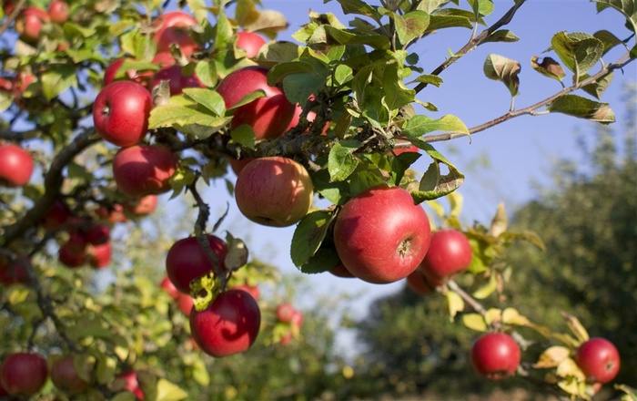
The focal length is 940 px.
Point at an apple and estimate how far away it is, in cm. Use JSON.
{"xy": [381, 234], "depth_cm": 70.8}
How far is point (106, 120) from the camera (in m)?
0.87
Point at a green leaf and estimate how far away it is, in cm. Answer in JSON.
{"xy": [582, 108], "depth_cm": 73.2}
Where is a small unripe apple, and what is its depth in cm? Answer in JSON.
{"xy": [274, 191], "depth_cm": 74.0}
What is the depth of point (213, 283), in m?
0.83
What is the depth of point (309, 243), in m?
0.75
